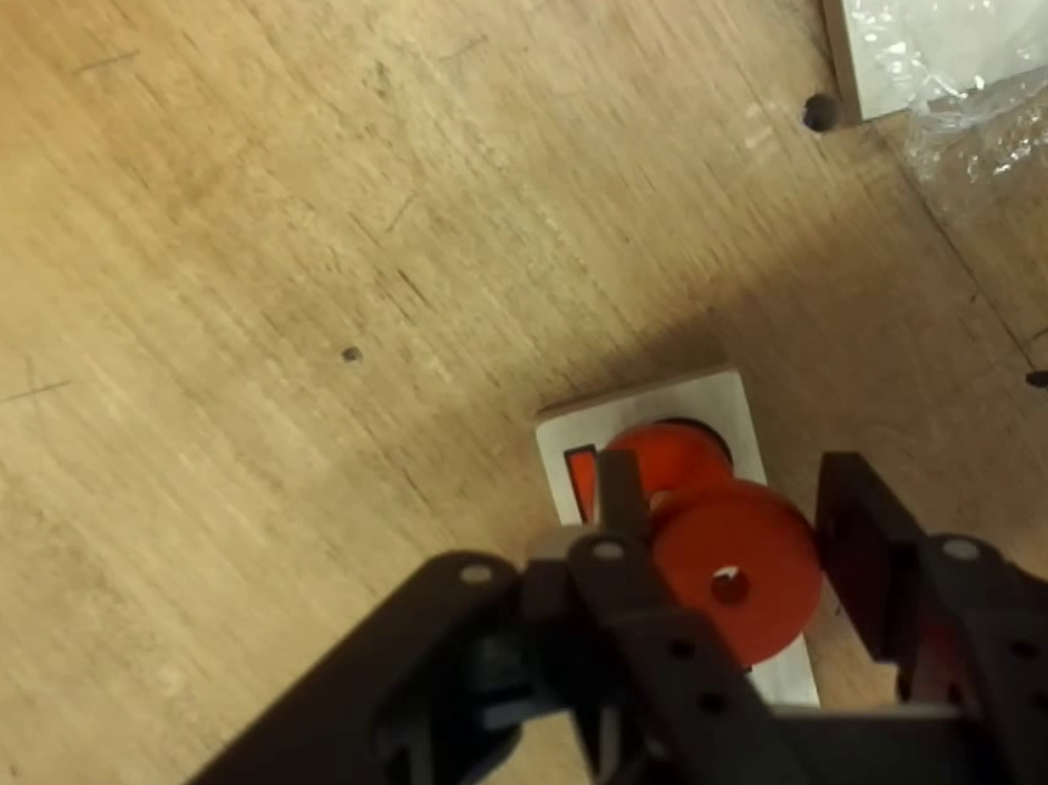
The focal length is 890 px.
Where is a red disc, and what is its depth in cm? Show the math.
Position in the image: (732, 536)
Edges: (673, 493), (806, 623)
Size in pixels = √((806 - 673)² + (623 - 493)²) = 186 px
Physical size ≈ 3.3 cm
Distance = focal length · physical size / size in pixels = 890 · 3.3 / 186 = 15.8 cm
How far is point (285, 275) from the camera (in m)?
0.228
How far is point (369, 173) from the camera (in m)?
0.223
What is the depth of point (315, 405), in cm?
23.5
